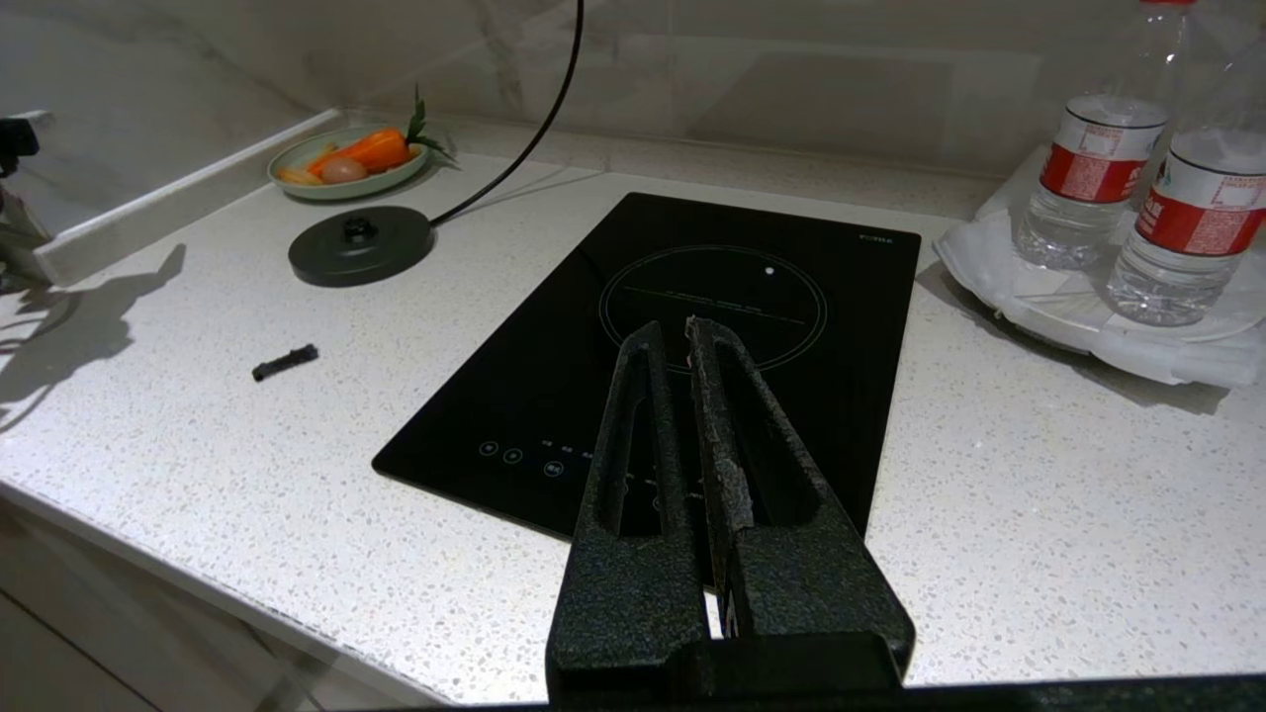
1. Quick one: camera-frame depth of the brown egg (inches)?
29.1 inches
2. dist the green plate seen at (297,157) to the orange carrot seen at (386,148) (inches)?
5.5 inches
